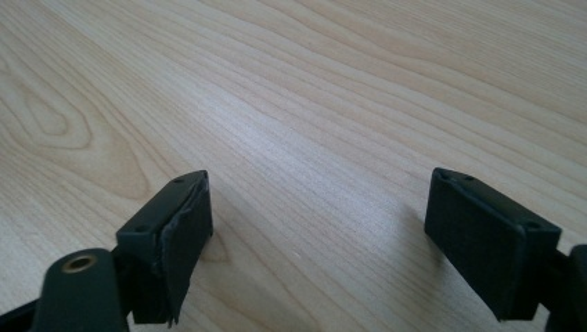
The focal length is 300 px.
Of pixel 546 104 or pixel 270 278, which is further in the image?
pixel 546 104

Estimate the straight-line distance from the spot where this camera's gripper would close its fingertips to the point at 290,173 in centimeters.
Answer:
1.1

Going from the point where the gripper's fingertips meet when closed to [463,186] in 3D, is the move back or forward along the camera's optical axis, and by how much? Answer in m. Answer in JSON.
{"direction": "back", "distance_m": 0.036}

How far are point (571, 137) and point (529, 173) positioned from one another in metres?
0.03

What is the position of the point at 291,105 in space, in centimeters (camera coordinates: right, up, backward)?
(-0.1, 2.6, -13.2)

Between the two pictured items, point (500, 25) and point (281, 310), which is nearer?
point (281, 310)

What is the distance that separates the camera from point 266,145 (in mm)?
122

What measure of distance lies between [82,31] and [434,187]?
0.18 metres

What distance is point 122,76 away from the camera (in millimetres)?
141

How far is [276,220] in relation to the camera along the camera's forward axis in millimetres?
108

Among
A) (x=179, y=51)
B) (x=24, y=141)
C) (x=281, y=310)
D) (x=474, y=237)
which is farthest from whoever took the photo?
(x=179, y=51)

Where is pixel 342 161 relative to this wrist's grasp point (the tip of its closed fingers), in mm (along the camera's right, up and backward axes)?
(11, 8, -7)

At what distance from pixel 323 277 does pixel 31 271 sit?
0.315ft

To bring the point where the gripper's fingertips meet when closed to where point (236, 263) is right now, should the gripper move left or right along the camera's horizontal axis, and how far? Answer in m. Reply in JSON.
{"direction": "left", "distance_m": 0.028}

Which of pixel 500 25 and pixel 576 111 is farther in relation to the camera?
pixel 500 25

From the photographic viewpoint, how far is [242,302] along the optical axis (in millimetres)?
95

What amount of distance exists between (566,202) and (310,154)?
9.8 cm

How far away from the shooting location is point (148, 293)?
0.06 meters

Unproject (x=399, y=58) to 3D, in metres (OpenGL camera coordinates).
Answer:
(0.052, 0.052, -0.147)

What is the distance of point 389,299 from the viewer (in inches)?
3.79

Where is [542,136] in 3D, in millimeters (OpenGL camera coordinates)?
(105, 12, -126)

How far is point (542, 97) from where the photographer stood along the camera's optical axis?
13.6 cm

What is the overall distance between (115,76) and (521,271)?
0.17m

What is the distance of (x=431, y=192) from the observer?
0.09 metres

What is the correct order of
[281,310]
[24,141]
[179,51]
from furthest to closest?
[179,51], [24,141], [281,310]

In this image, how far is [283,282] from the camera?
0.321 ft

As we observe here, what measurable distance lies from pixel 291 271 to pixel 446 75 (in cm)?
11.5
